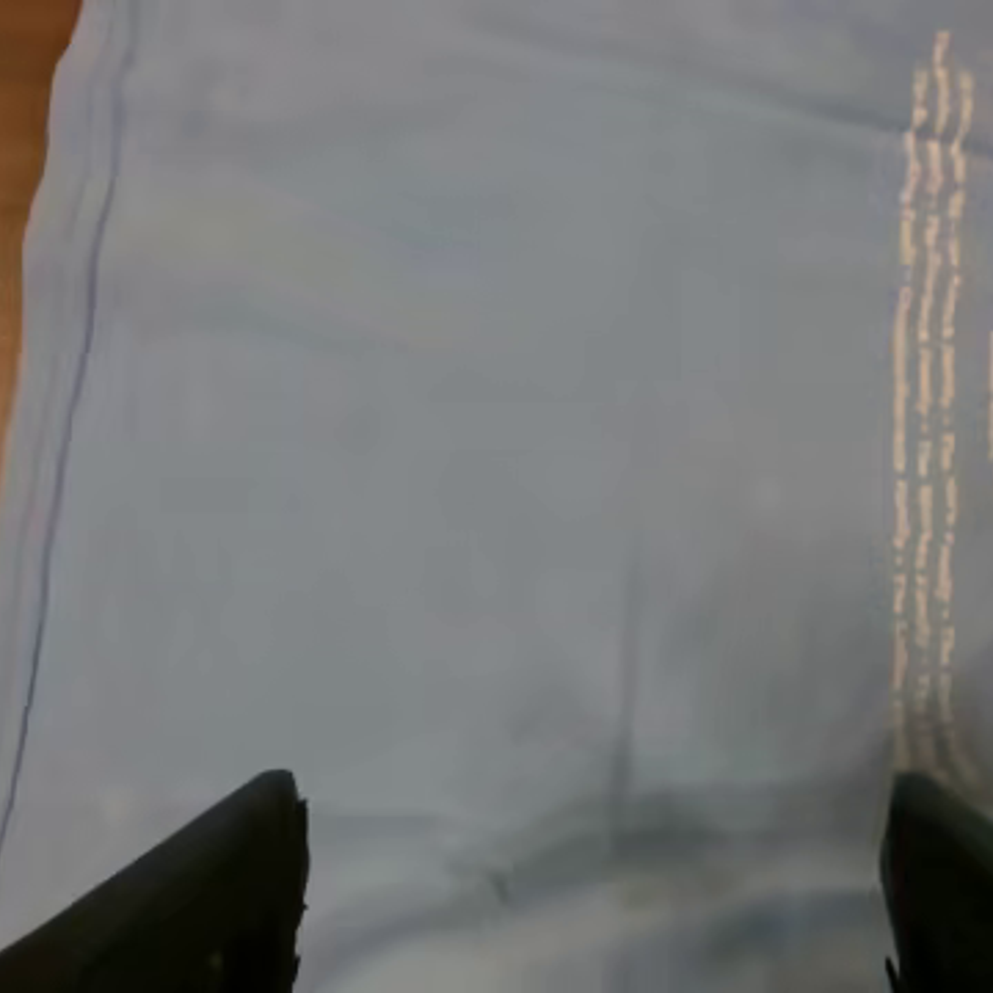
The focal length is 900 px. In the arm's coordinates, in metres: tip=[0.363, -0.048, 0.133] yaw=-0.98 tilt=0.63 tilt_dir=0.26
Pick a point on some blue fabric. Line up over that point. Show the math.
Blue fabric: pixel (732, 404)
Spot straight below the gripper: (468, 699)
Error right in the image ≈ 0.074 m
Error up in the image ≈ 0.085 m
Image right, in the arm's axes = (cos(yaw), sin(yaw)) = (cos(-0.98), sin(-0.98)) = (0.557, -0.830)
Image up, in the arm's axes = (-sin(yaw), cos(yaw)) = (0.830, 0.557)
Move = error right * image right + error up * image up = 0.074 * (0.557, -0.830) + 0.085 * (0.830, 0.557) = (0.112, -0.014) m
Goal = tip + move = (0.363, -0.048) + (0.112, -0.014) = (0.475, -0.062) m
Distance to move = sqrt(0.112^2 + (-0.014)^2) = 0.113 m
Lined up already (within 0.02 m)? 0.113 >= 0.02, so no
